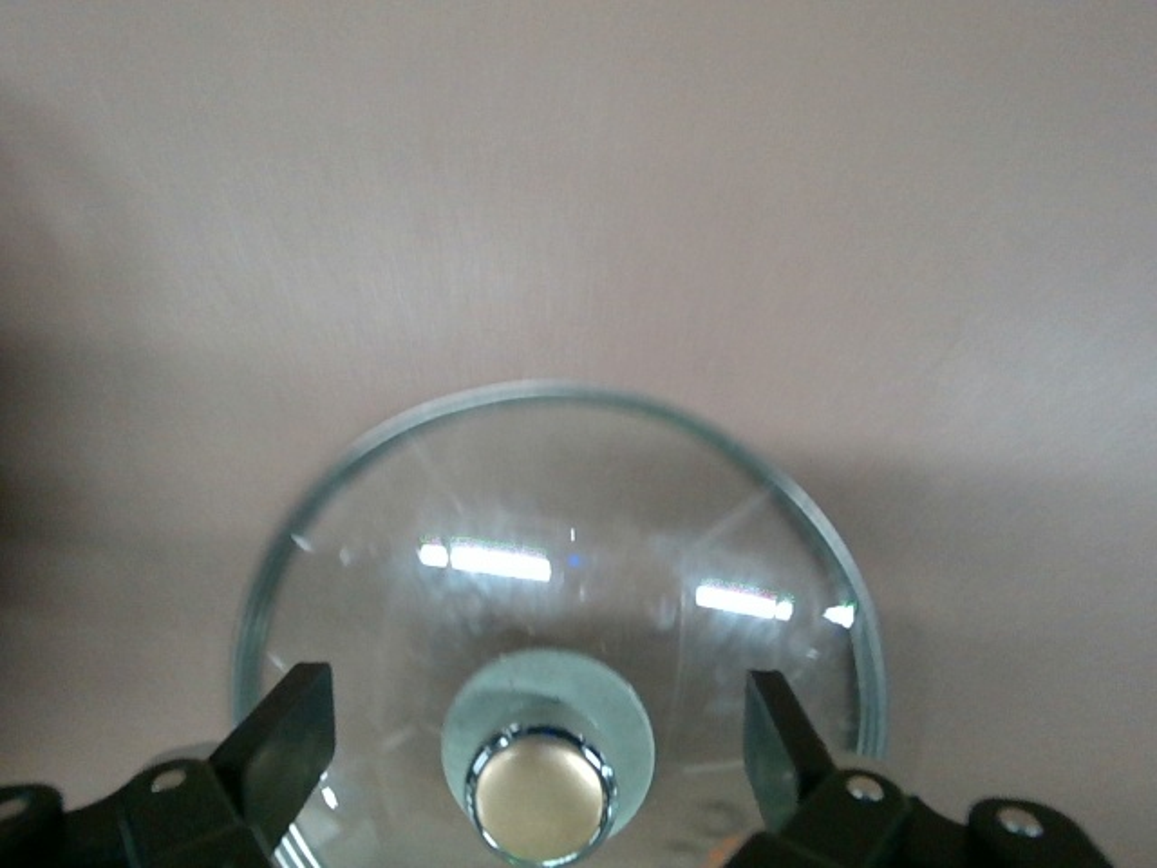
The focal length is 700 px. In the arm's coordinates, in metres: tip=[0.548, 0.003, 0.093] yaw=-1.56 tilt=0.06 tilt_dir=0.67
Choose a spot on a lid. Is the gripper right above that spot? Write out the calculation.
Lid: at (539, 577)
Spot straight below the gripper: (567, 599)
Offset right in the picture ≈ -0.011 m
Offset up in the picture ≈ 0.008 m
Picture right, in the arm's axes = (cos(yaw), sin(yaw)) = (cos(-1.56), sin(-1.56)) = (0.011, -1.000)
Picture up, in the arm's axes = (-sin(yaw), cos(yaw)) = (1.000, 0.011)
Move = offset right × picture right + offset up × picture up = -0.011 × (0.011, -1.000) + 0.008 × (1.000, 0.011) = (0.008, 0.011) m
Goal = tip + move = (0.548, 0.003) + (0.008, 0.011) = (0.556, 0.014) m
Length of the move = √(0.008² + 0.011²) = 0.014 m
Lined up (within 0.02 m)? 0.014 < 0.02, so yes
